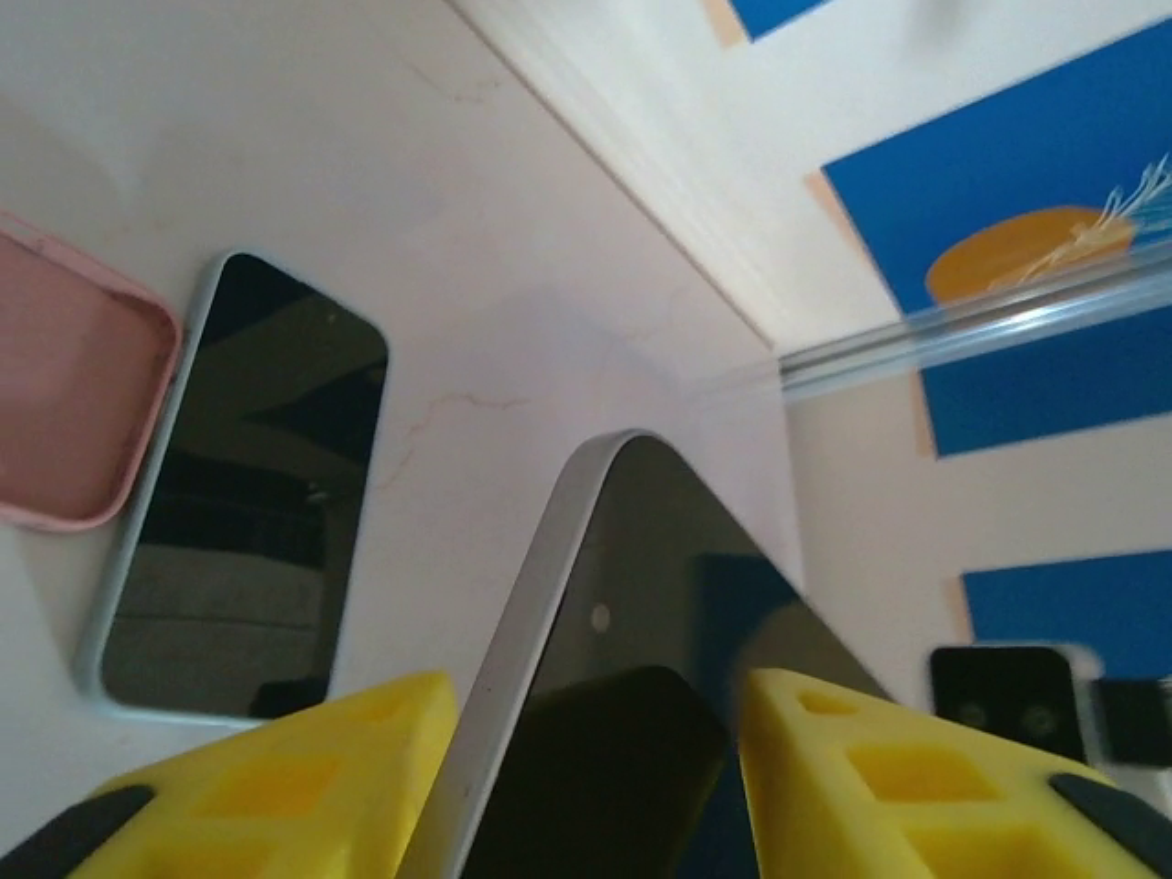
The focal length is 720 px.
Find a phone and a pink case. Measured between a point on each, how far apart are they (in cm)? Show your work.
Phone: pixel (222, 596), depth ≈ 20.9 cm
Pink case: pixel (86, 339), depth ≈ 20.4 cm
Difference across the image ≈ 8.3 cm
Depth difference = 20.9 - 20.4 = 0.5 cm
Straight-line distance = √(difference across the image² + depth difference²) = √(8.3² + 0.5²) = 8.3 cm
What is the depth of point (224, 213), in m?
0.25
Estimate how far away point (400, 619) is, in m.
0.27
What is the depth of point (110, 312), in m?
0.21
